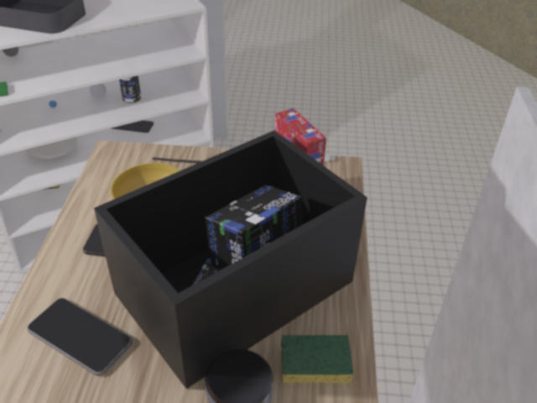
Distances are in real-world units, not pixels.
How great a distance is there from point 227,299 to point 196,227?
21.3 cm

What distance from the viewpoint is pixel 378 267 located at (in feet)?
6.902

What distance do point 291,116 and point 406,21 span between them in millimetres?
3137

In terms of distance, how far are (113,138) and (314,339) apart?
1.532 m

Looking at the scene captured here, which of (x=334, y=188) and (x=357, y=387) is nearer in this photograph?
(x=357, y=387)

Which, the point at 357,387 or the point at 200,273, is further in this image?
the point at 200,273

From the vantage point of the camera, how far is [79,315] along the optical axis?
0.812 meters

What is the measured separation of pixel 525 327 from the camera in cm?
90.3

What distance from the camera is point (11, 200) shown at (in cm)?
208.1

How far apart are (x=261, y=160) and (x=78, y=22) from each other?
1.075 meters

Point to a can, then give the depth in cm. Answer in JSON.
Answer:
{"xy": [239, 378], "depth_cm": 71.2}

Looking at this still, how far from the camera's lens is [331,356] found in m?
0.749

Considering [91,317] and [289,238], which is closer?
[289,238]

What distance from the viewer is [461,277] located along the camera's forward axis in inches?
49.85

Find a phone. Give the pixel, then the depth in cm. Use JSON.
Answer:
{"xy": [80, 336], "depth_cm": 78.6}

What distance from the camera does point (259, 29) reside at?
11.846 ft

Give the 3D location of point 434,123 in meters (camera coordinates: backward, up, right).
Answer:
(-2.836, 0.383, 0.819)

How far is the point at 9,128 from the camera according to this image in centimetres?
184.8

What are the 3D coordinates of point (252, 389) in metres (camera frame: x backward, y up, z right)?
(-0.700, -0.230, -0.019)
